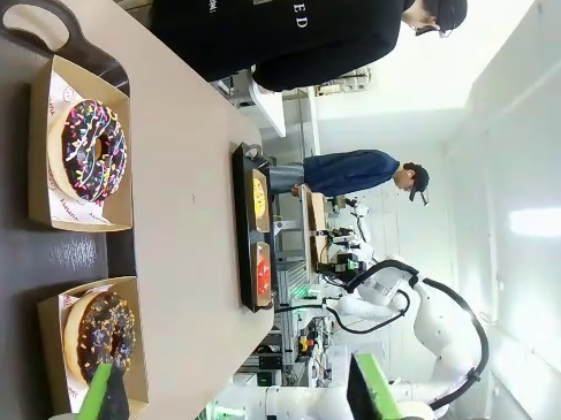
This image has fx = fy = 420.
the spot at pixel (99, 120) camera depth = 0.3 m.
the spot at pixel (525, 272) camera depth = 3.1 m.
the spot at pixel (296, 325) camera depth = 2.6 m.
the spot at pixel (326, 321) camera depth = 2.9 m.
